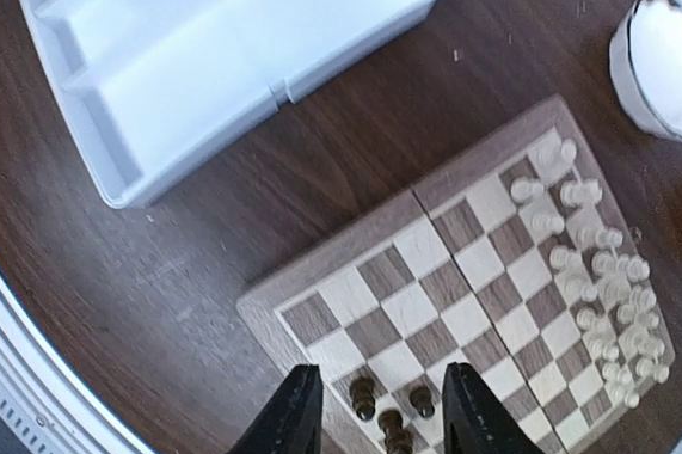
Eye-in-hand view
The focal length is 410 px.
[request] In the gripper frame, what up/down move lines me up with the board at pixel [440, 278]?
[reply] Down 9 centimeters
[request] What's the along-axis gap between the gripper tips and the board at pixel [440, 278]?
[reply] About 15 centimeters
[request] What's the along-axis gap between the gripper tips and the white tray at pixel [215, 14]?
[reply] About 25 centimeters
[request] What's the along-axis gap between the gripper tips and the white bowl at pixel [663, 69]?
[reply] About 29 centimeters
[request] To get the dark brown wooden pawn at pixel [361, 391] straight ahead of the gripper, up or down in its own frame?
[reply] Down
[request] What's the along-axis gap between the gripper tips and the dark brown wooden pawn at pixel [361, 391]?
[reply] About 10 centimeters
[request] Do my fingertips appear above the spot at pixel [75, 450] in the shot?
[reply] Yes
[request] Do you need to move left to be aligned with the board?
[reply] No
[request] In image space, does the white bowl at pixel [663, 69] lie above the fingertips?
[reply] Yes
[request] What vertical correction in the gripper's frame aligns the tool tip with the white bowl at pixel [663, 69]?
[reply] Up 4 centimeters
